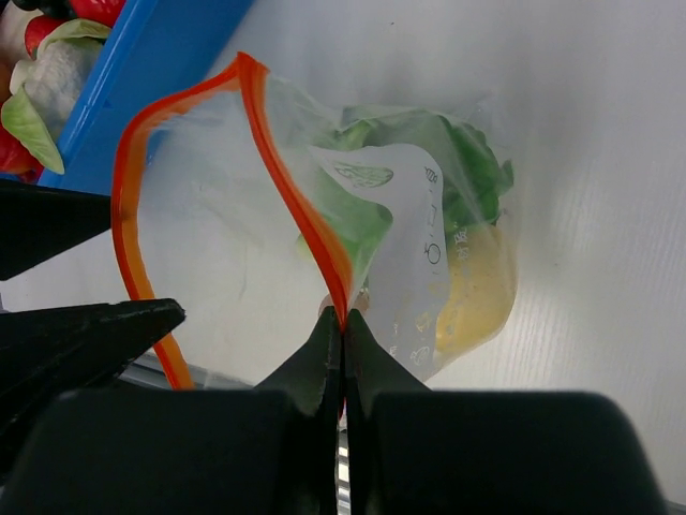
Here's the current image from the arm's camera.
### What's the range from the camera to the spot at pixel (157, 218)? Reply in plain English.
The range from the camera to the spot at pixel (157, 218) is 47.2 cm.

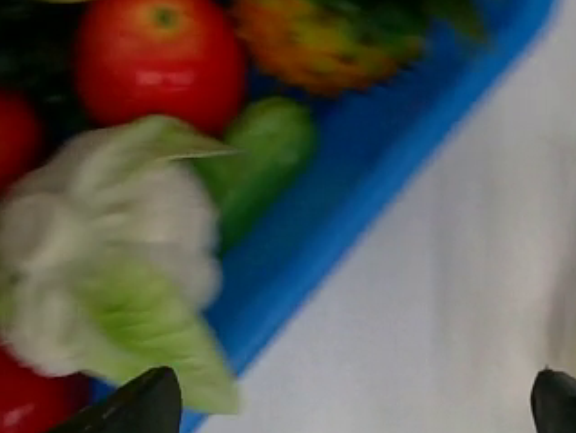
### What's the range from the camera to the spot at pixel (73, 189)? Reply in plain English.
The range from the camera to the spot at pixel (73, 189) is 30.5 cm.

